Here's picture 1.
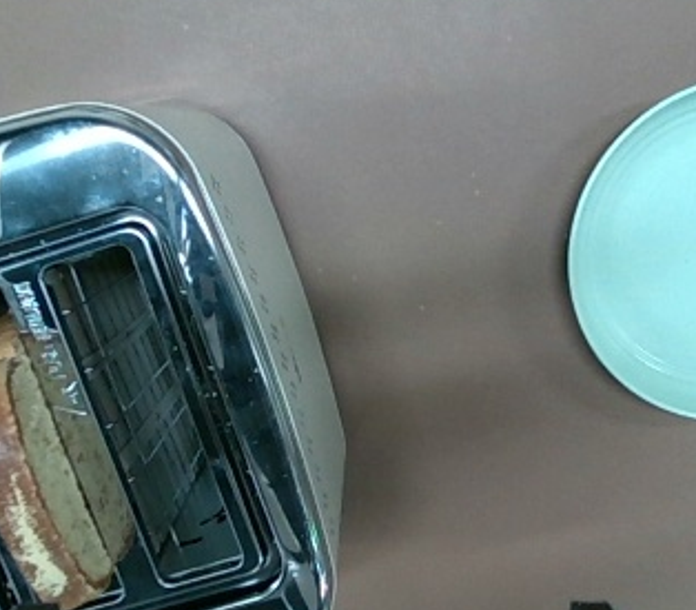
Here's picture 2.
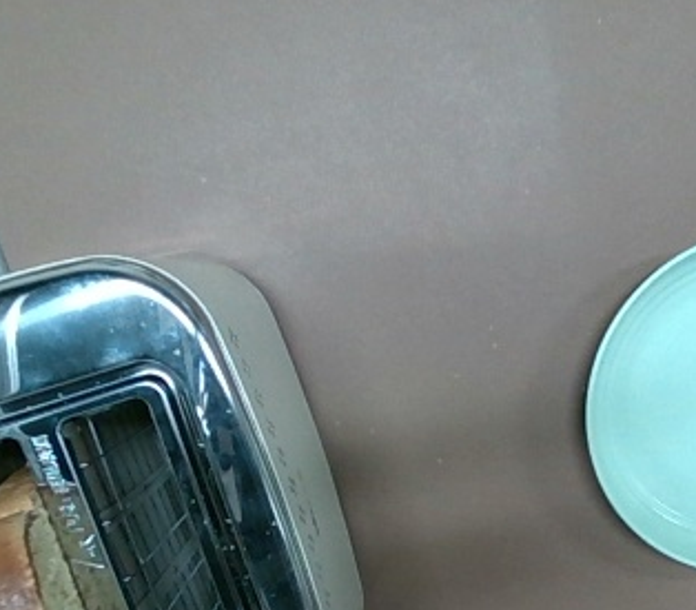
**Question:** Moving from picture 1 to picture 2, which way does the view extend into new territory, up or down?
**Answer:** up

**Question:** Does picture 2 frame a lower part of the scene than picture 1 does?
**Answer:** no

